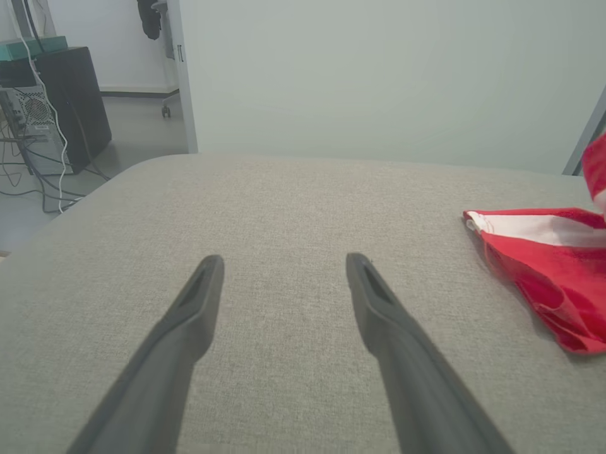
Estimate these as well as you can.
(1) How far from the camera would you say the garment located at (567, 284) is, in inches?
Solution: 9.4 in.
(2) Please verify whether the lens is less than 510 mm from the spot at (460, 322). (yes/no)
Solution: yes
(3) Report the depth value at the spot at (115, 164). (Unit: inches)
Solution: Looks like 64.4 in.
